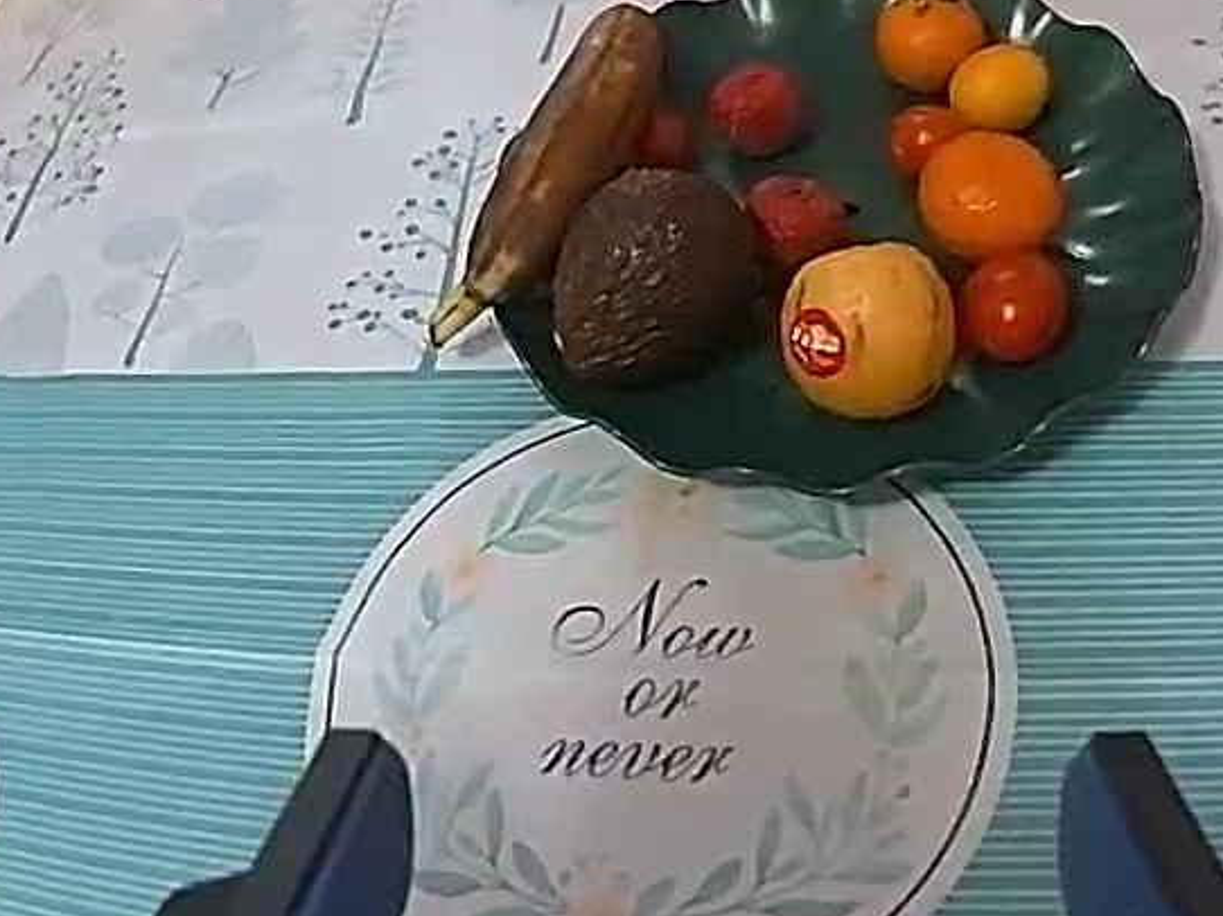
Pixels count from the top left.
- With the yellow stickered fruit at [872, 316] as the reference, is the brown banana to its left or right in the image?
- left
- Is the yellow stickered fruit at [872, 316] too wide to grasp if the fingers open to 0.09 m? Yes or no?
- no
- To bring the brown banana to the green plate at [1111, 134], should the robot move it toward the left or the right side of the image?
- right
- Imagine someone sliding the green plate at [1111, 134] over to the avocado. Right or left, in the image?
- left
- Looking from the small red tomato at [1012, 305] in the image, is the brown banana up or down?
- up
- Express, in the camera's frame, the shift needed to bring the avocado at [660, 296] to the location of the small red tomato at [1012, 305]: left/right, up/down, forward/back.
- right by 0.106 m / down by 0.002 m / forward by 0.004 m
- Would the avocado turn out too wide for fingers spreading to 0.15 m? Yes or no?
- no
